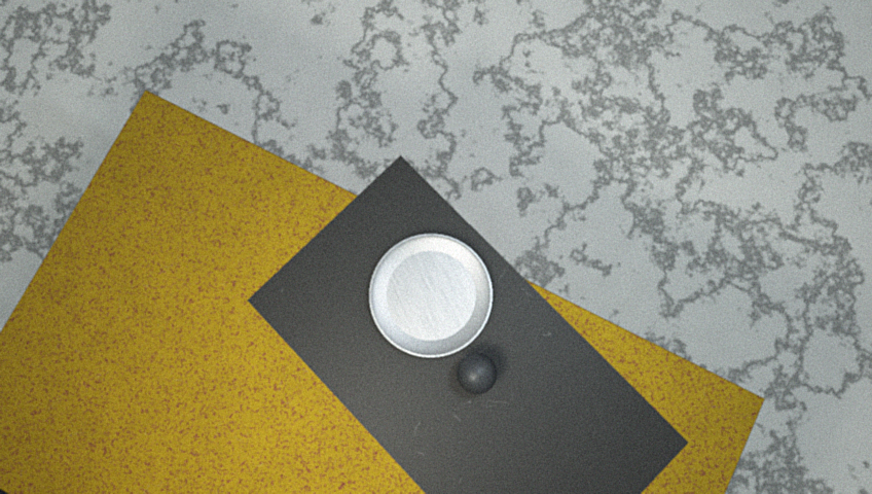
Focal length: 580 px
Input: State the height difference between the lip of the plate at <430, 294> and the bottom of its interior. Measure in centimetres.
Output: 1.0 centimeters.
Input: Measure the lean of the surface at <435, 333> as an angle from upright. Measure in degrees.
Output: 90°.
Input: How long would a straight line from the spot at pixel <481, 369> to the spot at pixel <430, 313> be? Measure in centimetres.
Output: 11.7 centimeters.
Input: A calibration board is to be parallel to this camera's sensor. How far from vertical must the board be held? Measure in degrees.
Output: 82°.
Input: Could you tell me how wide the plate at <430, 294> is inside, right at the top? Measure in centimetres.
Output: 17.4 centimeters.
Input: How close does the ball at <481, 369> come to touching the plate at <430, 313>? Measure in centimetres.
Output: 1.3 centimeters.
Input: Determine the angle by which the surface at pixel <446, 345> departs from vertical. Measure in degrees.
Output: 68°.
